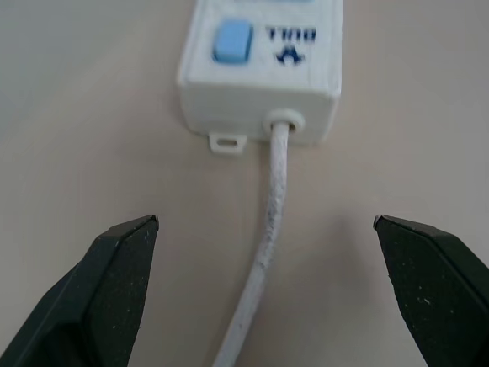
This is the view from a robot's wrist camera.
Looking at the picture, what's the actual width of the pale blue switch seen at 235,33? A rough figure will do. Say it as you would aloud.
fourteen millimetres
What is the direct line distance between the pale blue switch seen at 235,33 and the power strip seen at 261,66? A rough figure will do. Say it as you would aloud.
eighteen millimetres
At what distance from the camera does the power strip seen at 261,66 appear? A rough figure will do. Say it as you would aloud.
one hundred twenty-one millimetres
